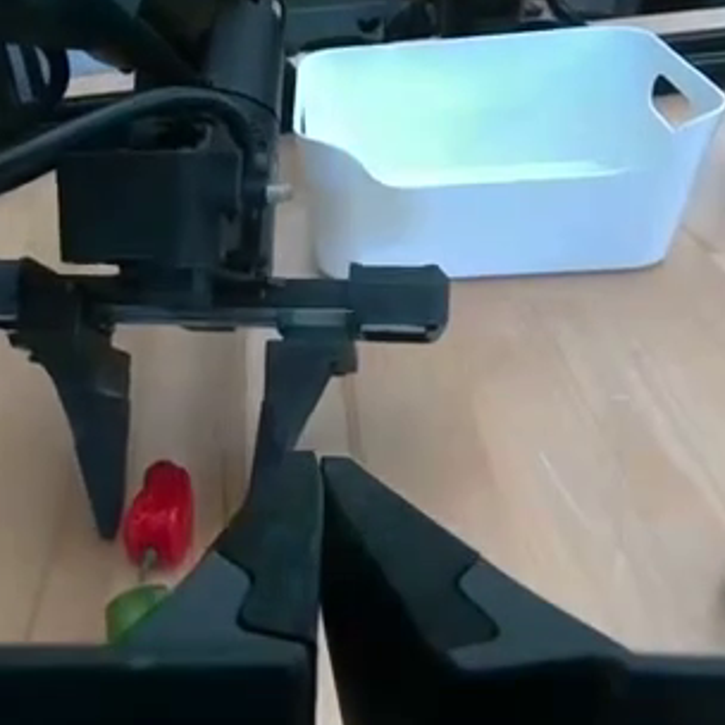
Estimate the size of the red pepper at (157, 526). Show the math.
Real size ≈ 3.8 cm
Opposite edges: (157, 461), (157, 568)
Size in the image = 568 - 461 = 107 px
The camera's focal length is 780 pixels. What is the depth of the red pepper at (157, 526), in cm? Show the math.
Distance = focal length * real size / size in the image = 780 * 3.8 / 107 = 27.7 cm
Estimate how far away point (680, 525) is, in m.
0.265
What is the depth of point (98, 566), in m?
0.278
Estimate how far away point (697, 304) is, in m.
0.358
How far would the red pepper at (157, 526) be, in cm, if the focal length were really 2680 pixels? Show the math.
Distance = focal length * real size / size in the image = 2680 * 3.8 / 107 = 95.2 cm
